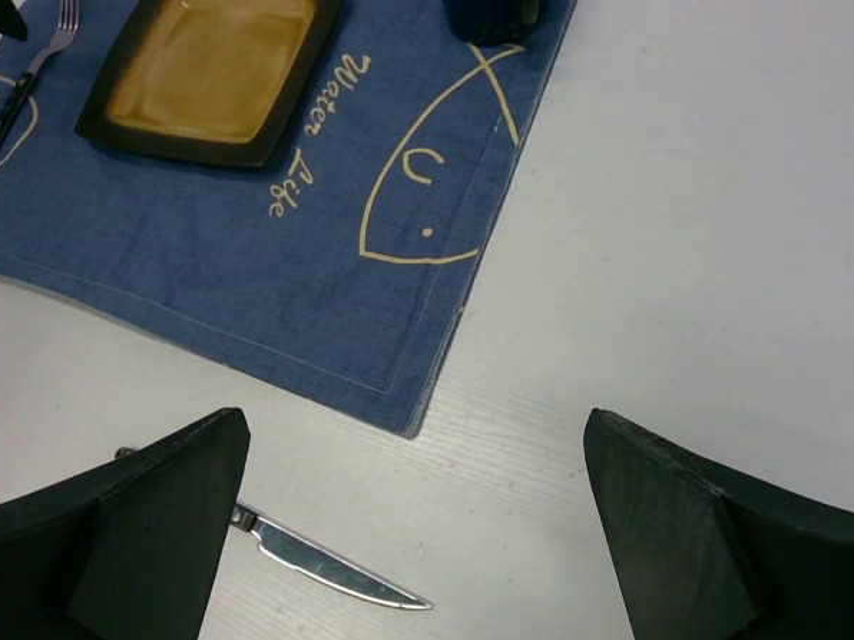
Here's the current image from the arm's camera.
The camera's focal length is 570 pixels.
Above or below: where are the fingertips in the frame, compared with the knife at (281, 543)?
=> In the frame, the fingertips are above the knife at (281, 543).
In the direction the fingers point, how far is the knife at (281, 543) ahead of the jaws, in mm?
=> Around 50 mm forward.
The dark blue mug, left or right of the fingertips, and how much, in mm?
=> About 52 mm right.
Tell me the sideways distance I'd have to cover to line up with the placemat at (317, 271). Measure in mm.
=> Roughly 68 mm left.
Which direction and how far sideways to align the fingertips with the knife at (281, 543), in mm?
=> I'd say 80 mm left.
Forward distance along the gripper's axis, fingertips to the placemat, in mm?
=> Close to 215 mm.
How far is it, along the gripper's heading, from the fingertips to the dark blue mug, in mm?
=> Looks like 370 mm.
